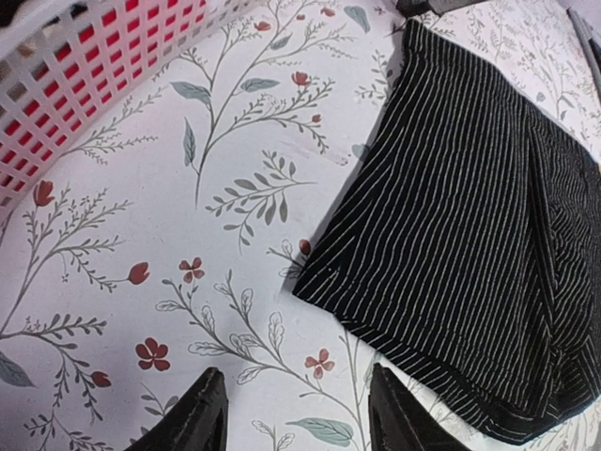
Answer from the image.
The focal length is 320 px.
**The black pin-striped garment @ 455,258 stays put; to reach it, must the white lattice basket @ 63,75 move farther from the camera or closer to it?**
farther

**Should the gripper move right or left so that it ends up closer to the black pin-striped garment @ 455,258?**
right

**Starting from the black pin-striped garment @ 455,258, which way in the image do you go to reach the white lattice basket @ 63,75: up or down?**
up

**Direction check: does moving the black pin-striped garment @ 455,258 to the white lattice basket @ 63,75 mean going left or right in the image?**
left

